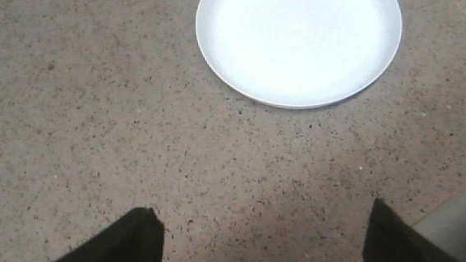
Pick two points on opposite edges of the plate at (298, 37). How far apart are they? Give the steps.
Real span ≈ 17.9 cm
Edges: (196, 37), (400, 37)
Span in the image = 400 − 196 = 204 px
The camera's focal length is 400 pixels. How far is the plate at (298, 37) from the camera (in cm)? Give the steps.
Depth = focal length × real span ÷ span in the image = 400 × 17.9 ÷ 204 = 35.1 cm
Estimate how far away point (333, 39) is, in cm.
37.0
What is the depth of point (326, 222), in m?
0.30
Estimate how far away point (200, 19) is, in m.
0.37
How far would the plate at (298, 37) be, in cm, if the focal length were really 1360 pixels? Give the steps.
Depth = focal length × real span ÷ span in the image = 1360 × 17.9 ÷ 204 = 119.3 cm
